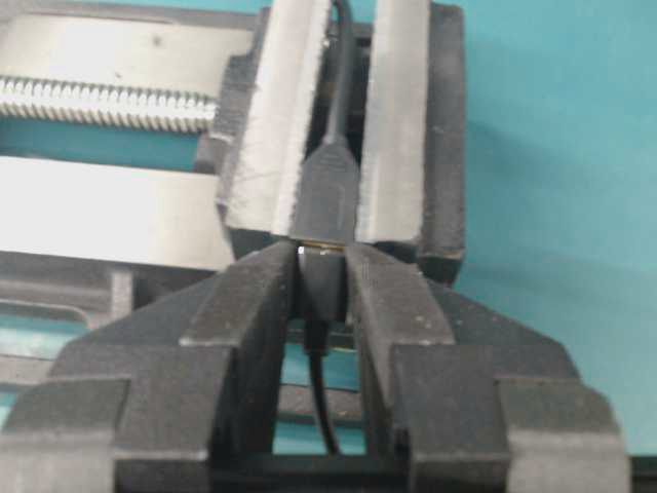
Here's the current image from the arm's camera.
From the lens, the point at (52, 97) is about 9.1 in away.
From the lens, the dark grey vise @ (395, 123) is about 8.0 in away.
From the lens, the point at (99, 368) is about 3.2 in away.
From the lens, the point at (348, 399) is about 8.3 in away.
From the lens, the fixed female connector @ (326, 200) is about 7.4 in away.
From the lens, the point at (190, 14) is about 10.8 in away.
